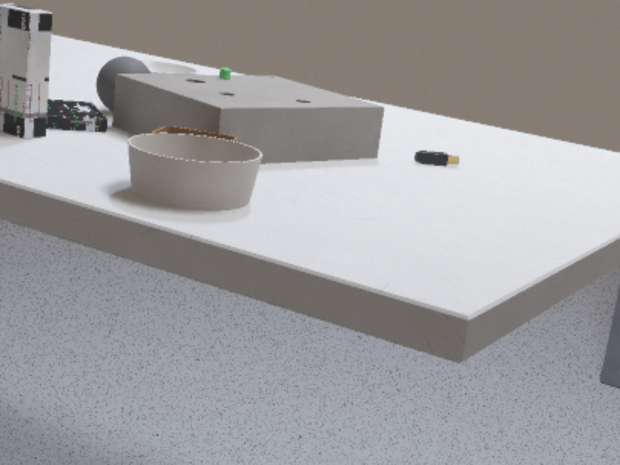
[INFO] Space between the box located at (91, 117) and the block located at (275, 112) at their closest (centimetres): 1
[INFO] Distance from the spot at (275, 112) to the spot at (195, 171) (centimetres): 21
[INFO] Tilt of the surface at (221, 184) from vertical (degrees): 9
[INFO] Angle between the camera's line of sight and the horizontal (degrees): 15
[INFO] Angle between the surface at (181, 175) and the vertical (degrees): 9
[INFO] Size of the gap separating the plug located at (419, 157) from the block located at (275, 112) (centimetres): 4
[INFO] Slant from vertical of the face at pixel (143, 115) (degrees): 0
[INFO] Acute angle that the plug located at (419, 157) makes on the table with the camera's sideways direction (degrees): 10
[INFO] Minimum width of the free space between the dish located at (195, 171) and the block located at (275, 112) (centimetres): 6
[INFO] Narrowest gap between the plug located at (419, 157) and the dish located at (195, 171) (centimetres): 25
